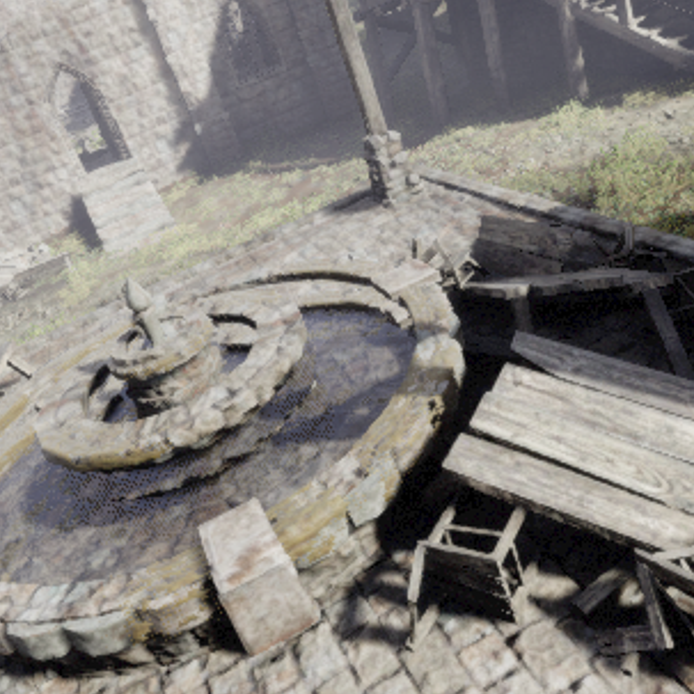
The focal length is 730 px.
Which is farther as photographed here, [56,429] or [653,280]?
[56,429]

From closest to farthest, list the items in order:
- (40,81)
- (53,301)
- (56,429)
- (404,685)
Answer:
(404,685) < (56,429) < (53,301) < (40,81)

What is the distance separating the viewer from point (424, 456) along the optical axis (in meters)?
6.32

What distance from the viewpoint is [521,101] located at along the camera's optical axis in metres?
21.9

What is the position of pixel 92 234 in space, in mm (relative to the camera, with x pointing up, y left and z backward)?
(4059, 9112, -25126)

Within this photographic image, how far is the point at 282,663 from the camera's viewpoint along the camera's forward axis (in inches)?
221

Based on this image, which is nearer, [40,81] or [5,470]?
[5,470]

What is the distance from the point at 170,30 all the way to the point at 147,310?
20.7 m

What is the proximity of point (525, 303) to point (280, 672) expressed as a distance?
3821mm

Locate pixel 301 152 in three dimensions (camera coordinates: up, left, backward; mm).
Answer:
(7241, 1756, -26269)

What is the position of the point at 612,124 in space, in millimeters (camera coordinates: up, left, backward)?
(5446, -6340, -17814)

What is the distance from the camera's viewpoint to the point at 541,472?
5486 mm

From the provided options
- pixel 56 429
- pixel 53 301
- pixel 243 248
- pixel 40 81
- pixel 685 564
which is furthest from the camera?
pixel 40 81

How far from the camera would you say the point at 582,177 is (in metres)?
15.7

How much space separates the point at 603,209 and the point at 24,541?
438 inches

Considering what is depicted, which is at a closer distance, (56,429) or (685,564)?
(685,564)

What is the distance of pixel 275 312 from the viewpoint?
824cm

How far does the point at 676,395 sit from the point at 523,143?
14.5 m

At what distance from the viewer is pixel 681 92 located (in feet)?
60.1

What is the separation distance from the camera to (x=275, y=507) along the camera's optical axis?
590 centimetres

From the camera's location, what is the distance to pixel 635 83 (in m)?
20.0

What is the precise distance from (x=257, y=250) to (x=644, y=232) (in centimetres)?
694

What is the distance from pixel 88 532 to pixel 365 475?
2.77 meters
